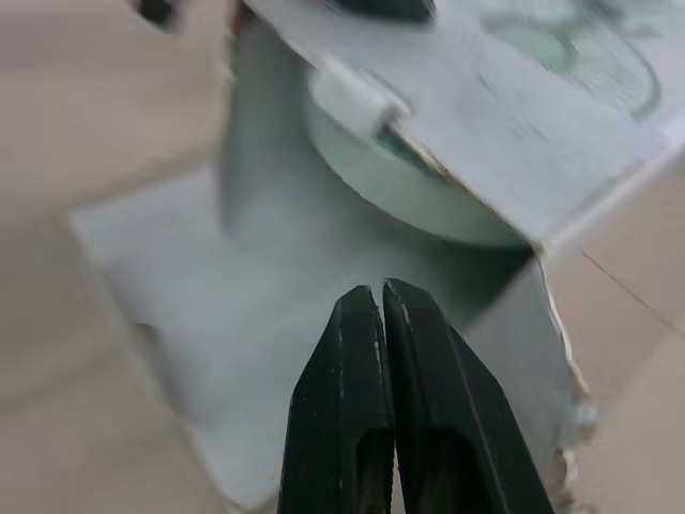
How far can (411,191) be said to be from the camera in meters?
0.135

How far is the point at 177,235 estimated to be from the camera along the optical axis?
19.9 centimetres

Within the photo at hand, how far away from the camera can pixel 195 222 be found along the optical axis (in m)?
0.204

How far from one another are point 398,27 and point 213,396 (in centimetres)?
15.8

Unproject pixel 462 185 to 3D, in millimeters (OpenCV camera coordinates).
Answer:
(33, -20, 116)

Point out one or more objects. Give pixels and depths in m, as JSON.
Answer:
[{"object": "fan", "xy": [416, 193], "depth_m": 0.135}]

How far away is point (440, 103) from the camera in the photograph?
13.7 centimetres

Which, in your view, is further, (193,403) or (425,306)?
(193,403)

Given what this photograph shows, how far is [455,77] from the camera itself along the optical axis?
0.484ft

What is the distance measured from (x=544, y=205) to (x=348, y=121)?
0.065 metres

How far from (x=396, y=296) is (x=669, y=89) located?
17.6cm

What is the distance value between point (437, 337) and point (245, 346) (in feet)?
0.387

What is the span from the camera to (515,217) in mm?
109

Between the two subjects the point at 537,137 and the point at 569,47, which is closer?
the point at 537,137

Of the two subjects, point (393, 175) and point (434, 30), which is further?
point (434, 30)

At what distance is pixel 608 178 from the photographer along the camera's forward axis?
0.126 meters

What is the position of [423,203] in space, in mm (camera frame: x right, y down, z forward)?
(26, -17, 136)

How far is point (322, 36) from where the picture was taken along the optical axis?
0.149 metres
